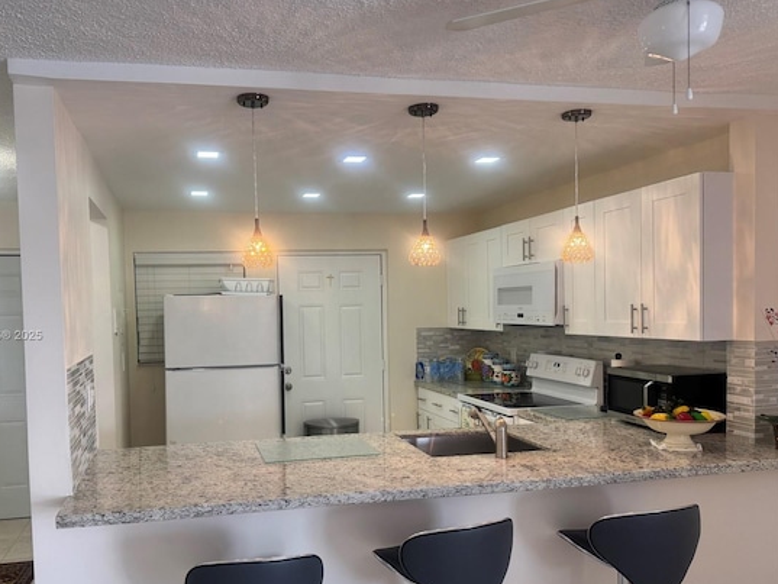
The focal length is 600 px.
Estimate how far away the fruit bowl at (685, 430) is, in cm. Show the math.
Opposite edges: (637, 418), (725, 415)
True size: about 36.0 cm
Size in pixels = sqrt((725 - 637)^2 + (418 - 415)^2) = 88 px
Distance = focal length * true size / size in pixels = 600 * 36.0 / 88 = 245.5 cm
